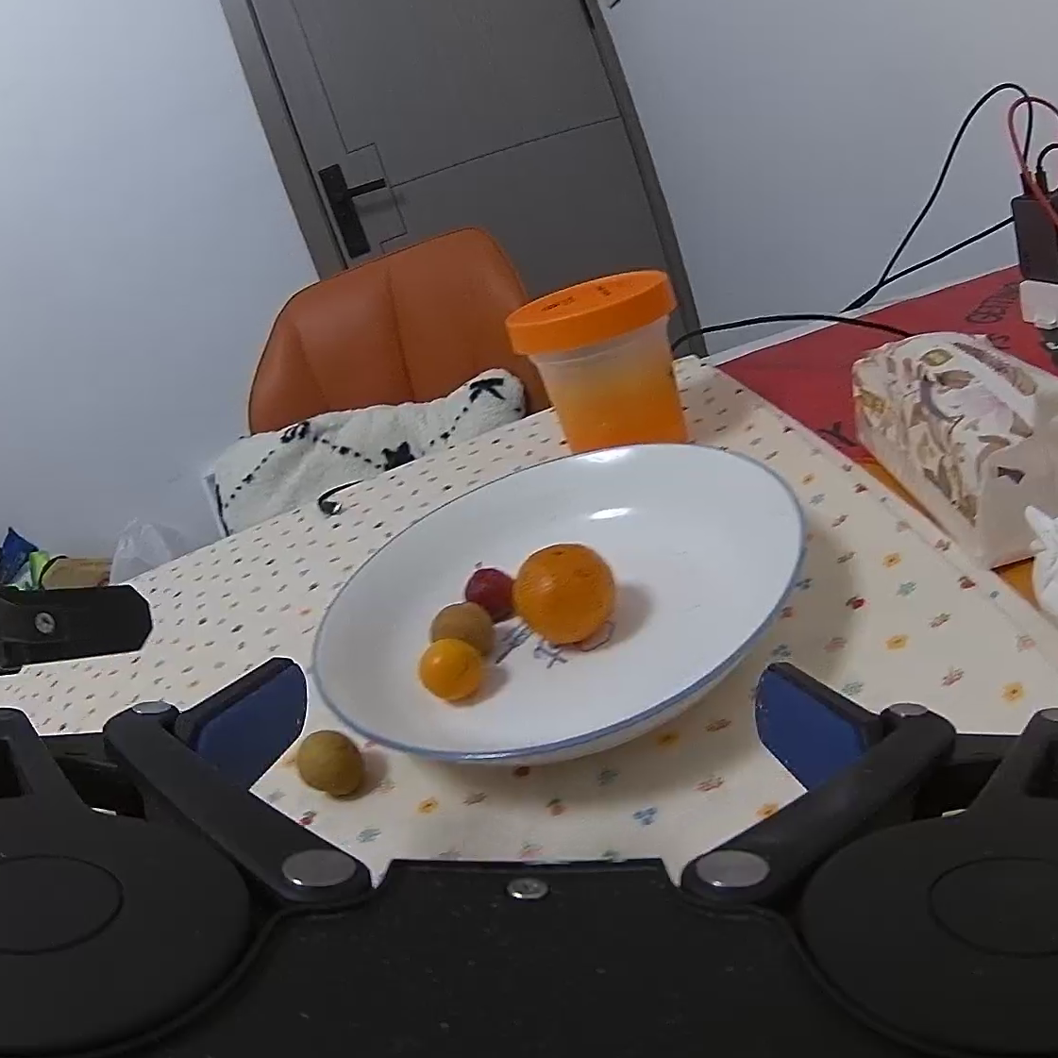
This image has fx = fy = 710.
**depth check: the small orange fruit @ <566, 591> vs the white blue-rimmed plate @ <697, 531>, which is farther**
The white blue-rimmed plate, by depth.

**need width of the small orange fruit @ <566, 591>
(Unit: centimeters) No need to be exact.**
I'd put it at 4 cm.

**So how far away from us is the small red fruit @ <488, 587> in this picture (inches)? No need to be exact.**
I'd say 12 in.

